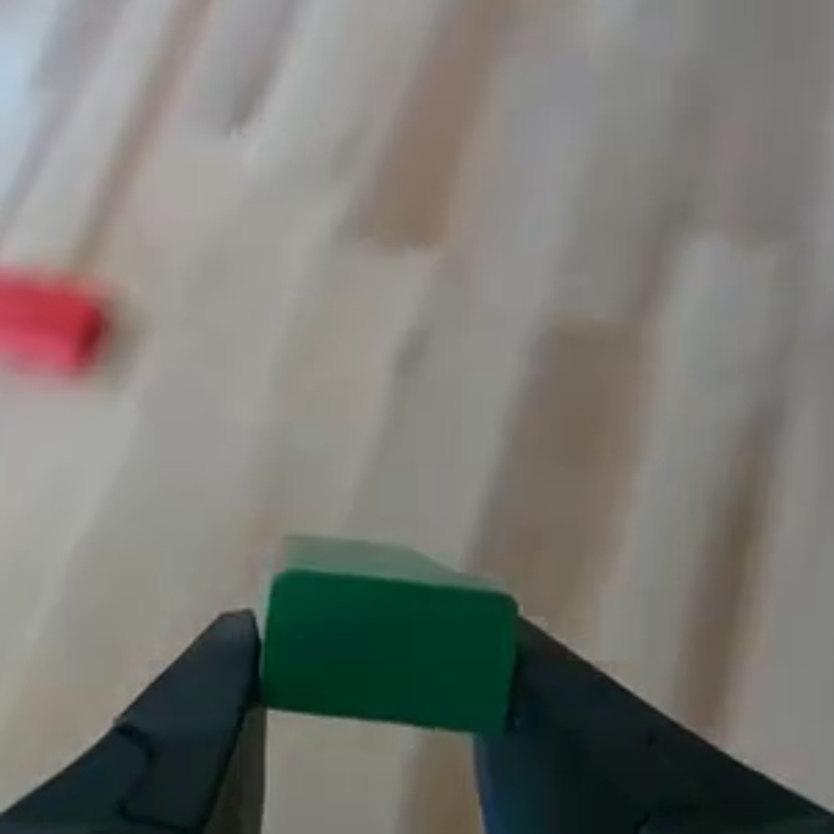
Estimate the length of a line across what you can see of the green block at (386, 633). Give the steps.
Real span ≈ 2.5 cm
Edges: (263, 619), (514, 649)
Apparent span = √((514 - 263)² + (649 - 619)²) = 253 px
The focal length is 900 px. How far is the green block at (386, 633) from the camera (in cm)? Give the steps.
Distance = focal length × real span / apparent span = 900 × 2.5 / 253 = 8.9 cm
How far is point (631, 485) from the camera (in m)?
0.30
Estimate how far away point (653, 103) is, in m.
0.35
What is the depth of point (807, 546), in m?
0.28
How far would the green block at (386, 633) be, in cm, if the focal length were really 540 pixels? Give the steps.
Distance = focal length × real span / apparent span = 540 × 2.5 / 253 = 5.3 cm
